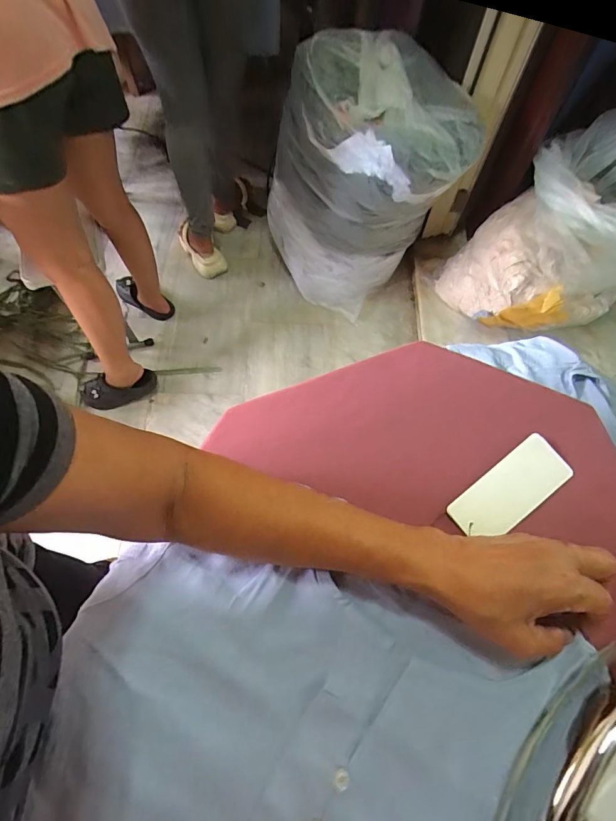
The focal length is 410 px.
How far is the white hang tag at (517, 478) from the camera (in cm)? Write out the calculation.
Edge pixels: (463, 532), (557, 452)
True span ≈ 11.1 cm
Apparent span = √((557 − 463)² + (532 − 452)²) = 123 px
Distance = focal length × true span / apparent span = 410 × 11.1 / 123 = 37.0 cm
